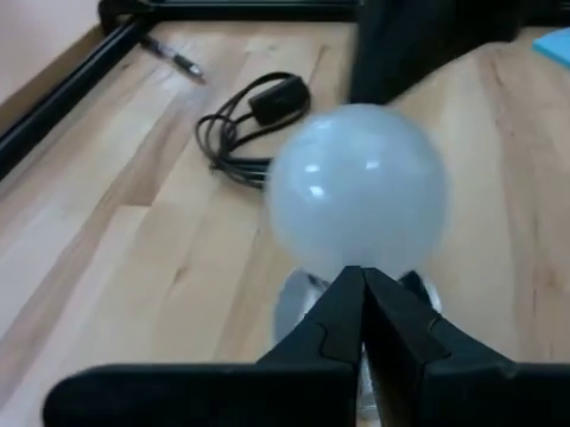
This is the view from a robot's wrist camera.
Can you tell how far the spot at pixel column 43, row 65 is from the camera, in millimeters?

About 483 millimeters

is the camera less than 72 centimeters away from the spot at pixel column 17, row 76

Yes

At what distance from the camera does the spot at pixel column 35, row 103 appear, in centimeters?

About 40.9 centimeters

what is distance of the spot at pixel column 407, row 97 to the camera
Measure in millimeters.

About 368 millimeters

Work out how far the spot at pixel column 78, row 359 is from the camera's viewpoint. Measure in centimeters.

About 23.8 centimeters

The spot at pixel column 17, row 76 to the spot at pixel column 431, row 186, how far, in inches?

About 20.6 inches

